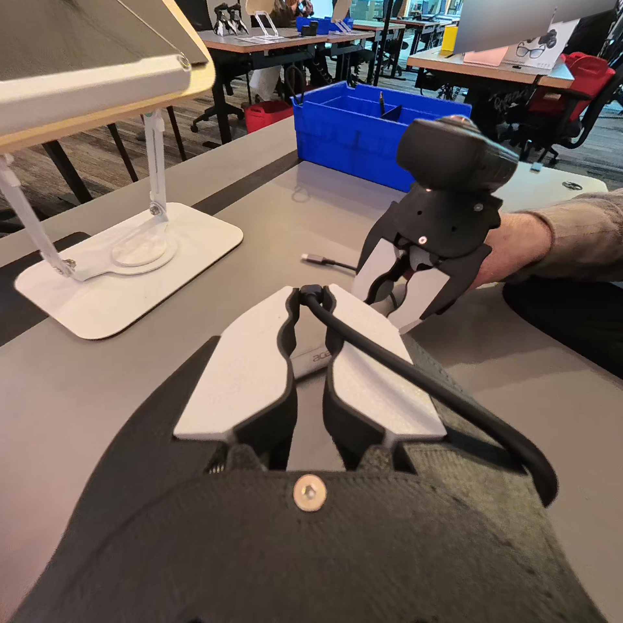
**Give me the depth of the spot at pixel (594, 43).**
About 1873mm from the camera.

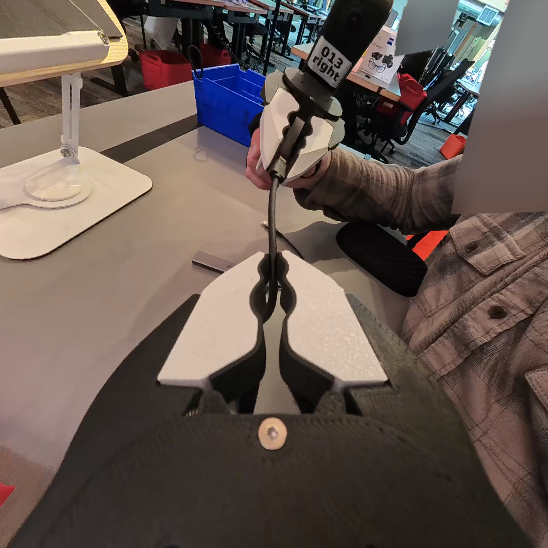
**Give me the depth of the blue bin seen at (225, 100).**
About 518mm from the camera.

